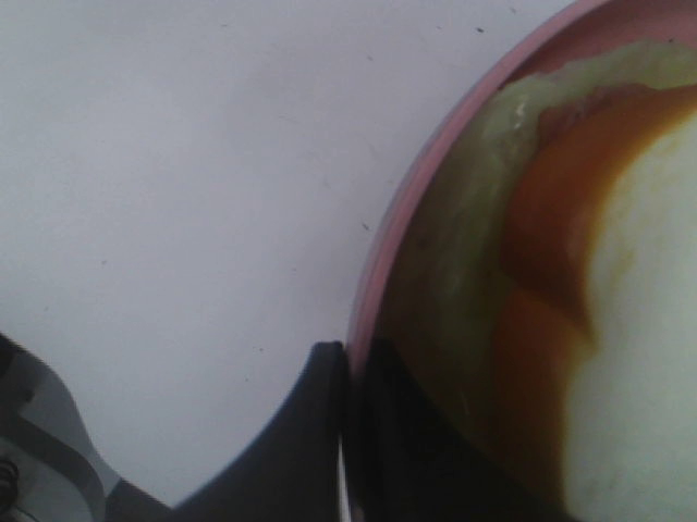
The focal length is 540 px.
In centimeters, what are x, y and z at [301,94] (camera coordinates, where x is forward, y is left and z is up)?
(26.2, 2.3, 7.0)

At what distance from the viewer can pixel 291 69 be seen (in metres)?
0.261

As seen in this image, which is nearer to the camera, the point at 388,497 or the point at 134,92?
the point at 388,497

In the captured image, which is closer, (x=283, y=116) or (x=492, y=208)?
(x=492, y=208)

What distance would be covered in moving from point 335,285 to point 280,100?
0.094m

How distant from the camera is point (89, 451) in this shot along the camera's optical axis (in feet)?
0.843

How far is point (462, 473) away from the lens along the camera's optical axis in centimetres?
6.9

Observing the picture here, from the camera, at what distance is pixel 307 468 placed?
0.071 meters

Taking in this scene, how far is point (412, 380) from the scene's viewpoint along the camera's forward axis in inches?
3.85

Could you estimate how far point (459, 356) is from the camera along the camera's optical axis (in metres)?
0.124

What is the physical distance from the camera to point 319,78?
10.37 inches

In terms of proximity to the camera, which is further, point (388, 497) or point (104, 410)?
point (104, 410)

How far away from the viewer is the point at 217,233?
26.0 centimetres

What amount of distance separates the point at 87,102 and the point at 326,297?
141 millimetres

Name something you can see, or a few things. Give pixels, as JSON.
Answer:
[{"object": "sandwich", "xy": [621, 326]}, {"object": "round pink plate", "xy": [430, 174]}]

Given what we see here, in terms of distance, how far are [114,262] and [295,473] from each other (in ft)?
0.689

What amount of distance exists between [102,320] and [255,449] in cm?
20.4

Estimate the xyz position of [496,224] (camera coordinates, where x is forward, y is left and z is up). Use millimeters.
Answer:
(122, -33, 4)
